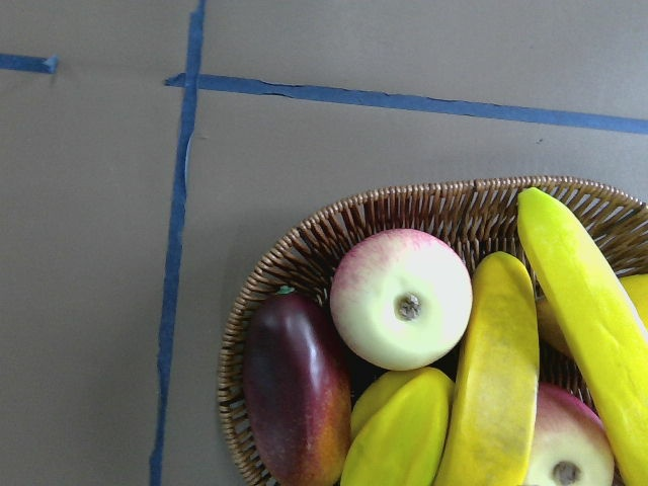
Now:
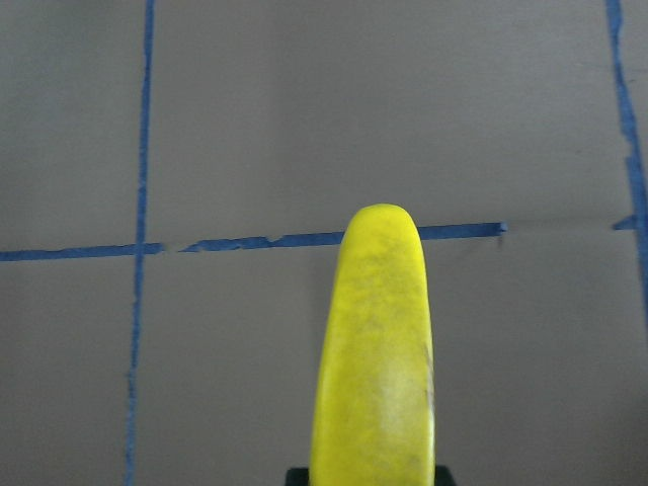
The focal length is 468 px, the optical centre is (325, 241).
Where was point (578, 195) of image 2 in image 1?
[139, 44]
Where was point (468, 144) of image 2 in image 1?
out of view
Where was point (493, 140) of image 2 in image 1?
out of view
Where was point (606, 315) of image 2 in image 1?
[141, 167]
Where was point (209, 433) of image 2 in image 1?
out of view
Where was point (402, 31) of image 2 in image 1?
out of view
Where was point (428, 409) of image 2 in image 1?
out of view
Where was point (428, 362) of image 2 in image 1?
out of view
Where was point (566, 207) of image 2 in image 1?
[126, 53]
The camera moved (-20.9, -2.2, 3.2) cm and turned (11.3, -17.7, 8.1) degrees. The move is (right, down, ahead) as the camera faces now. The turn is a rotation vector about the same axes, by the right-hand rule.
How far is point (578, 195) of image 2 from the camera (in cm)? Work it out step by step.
Same point in image 1: (139, 44)
Lens distortion: small
Without the rotation = (139, 44) rotated by (-11.3, 17.7, -8.1) degrees = (282, 171)
Disparity in x = 282 - 578 = -296 px
Pixels from centre = 282 - 325 = -43 px
Depth = (focal length · move right - pixels from centre · move ahead) / disparity = (468 · (-20.9) - (-43) · 3.2) / (-296) = (-9781.2 - (-137.6)) / (-296) = -9643.6 / (-296) = 32.6 cm
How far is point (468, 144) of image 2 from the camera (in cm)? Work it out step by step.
Same point in image 1: out of view, so can't triangulate
Depth ≈ 35.4 cm
